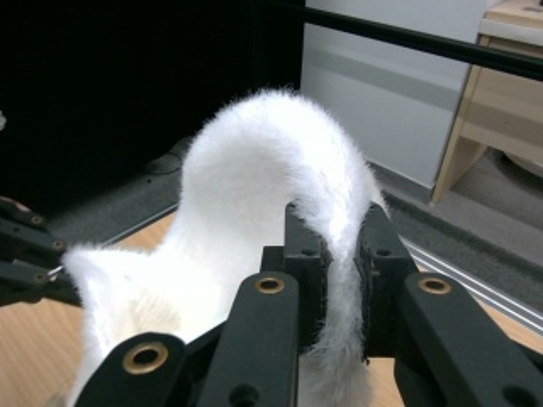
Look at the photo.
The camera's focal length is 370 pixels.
**Camera distance of pixel [46, 144], in feet? Round it. Tell me briefly.**
Roughly 4ft.

**For this image, determine the depth of pixel [409, 114]. In feet, please. Round it. Answer in a sentence.**
It's roughly 4ft from the lens.

**If you stretched a string from pixel [46, 144] straight to pixel [409, 114], how long would it be, in feet? Round it. Tell me briefly.**
Straight line: 4ft.

**depth from camera for pixel [78, 41]
In feet, please. Round it. Answer in a sentence.**
That's 4ft.

**What is the depth value of pixel [287, 24], in feet? Round it. Tell me briefly.**
About 4ft.

**how far away is pixel [106, 24] from the camera in this shot
In feet, please. Round it. Tell me briefly.**
4ft.

**Pixel [389, 72] — depth, in feet? Round it. Answer in a sentence.**
It's roughly 4ft from the lens.

